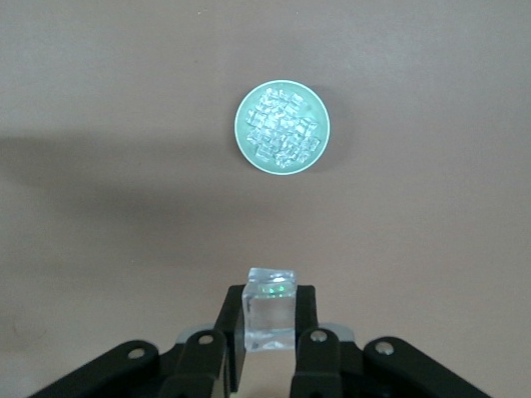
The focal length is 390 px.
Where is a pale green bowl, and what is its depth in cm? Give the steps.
Pixel: (316, 111)
Opposite edges: (234, 127), (330, 127)
Apparent size = 330 - 234 = 96 px
Physical size ≈ 13.7 cm
Distance from the camera = focal length × physical size / apparent size = 390 × 13.7 / 96 = 55.7 cm
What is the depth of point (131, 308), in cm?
66.9
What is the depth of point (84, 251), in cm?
65.0
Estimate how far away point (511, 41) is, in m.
0.567
